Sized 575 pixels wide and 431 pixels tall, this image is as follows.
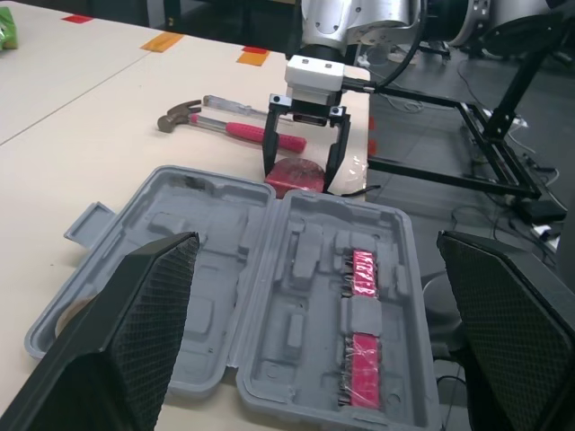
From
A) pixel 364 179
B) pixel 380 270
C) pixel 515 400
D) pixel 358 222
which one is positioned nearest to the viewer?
pixel 515 400

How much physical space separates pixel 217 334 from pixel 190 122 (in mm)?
298

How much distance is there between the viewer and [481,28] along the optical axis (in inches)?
12.06

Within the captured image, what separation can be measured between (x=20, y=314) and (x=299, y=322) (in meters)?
0.182

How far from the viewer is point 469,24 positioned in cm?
30.5

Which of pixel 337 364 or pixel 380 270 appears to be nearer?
pixel 337 364

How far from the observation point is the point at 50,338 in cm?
20.6

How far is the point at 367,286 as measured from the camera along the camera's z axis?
0.890ft

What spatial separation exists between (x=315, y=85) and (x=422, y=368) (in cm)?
23.2

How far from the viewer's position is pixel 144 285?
0.219 ft

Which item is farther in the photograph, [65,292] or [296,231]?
[296,231]

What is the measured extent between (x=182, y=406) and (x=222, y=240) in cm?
12.6

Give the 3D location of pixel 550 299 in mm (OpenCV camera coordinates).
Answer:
(47, 15, 62)

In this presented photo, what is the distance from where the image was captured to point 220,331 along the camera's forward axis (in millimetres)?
232

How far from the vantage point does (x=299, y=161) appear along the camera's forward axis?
0.397m

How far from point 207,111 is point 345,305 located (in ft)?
1.094

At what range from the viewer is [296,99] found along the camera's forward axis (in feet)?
1.080

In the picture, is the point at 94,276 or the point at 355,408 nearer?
the point at 355,408

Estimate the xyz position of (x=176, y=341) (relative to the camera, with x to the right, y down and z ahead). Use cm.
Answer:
(-2.6, 2.9, 8.2)

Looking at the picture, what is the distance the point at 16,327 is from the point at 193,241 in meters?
0.198

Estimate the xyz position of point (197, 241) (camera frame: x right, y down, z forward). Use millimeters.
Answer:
(-25, 7, 99)

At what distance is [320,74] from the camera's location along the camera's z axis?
0.965 feet

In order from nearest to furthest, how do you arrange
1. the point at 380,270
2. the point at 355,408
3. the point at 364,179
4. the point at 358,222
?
the point at 355,408 → the point at 380,270 → the point at 358,222 → the point at 364,179
